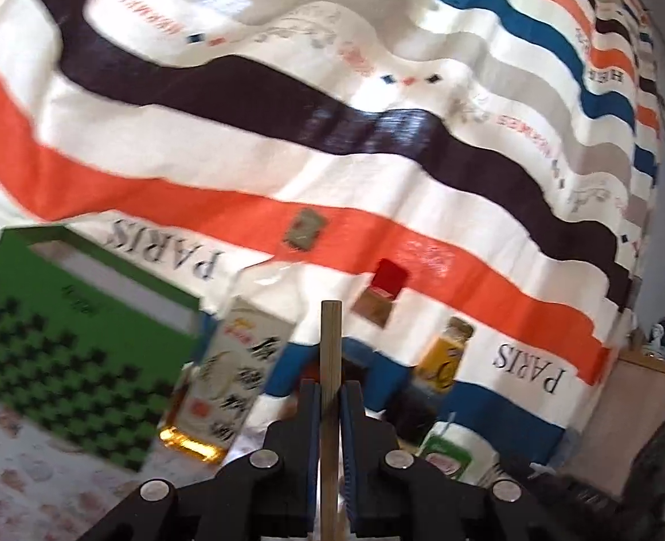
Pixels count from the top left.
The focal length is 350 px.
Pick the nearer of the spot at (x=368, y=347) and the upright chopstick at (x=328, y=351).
The upright chopstick at (x=328, y=351).
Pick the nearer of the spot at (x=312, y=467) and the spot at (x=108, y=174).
The spot at (x=312, y=467).
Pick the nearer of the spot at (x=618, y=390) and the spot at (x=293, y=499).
The spot at (x=293, y=499).
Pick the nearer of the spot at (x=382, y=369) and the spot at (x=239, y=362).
The spot at (x=239, y=362).
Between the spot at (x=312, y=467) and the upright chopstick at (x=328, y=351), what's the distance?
Around 5.6 centimeters.
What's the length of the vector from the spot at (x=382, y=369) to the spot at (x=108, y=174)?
Around 33.3 centimeters.
